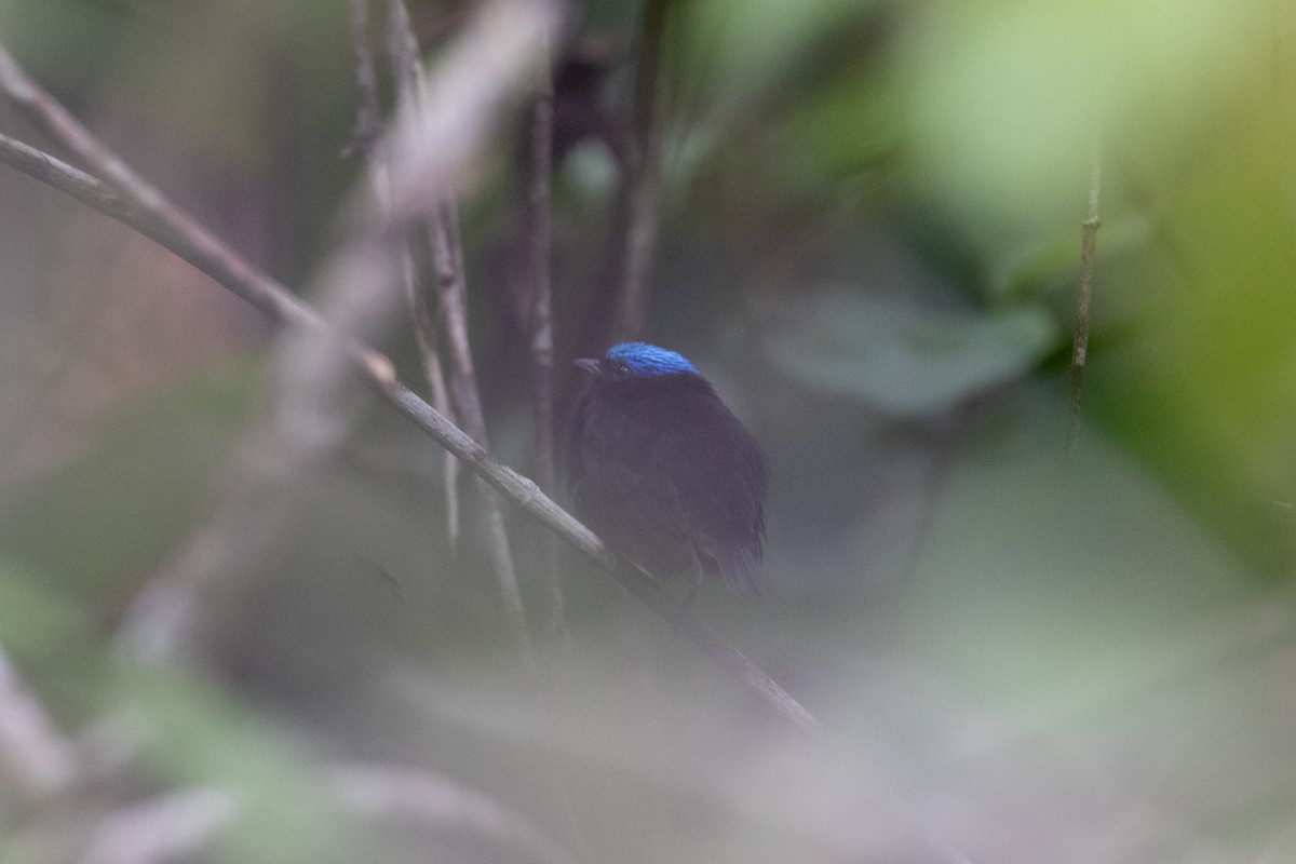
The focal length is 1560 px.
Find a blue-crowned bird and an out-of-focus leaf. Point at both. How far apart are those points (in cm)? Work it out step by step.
Blue-crowned bird: pixel (667, 469), depth: about 50.2 cm
Out-of-focus leaf: pixel (907, 350), depth: about 47.8 cm
Offset across the image: about 8.2 cm
Depth offset = 50.2 - 47.8 = 2.4 cm
Straight-line distance = sqrt(offset across the image^2 + depth offset^2) = sqrt(8.2^2 + 2.4^2) = 8.5 cm
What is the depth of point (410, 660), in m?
0.472
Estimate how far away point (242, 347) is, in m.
0.472
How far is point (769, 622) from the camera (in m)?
0.475
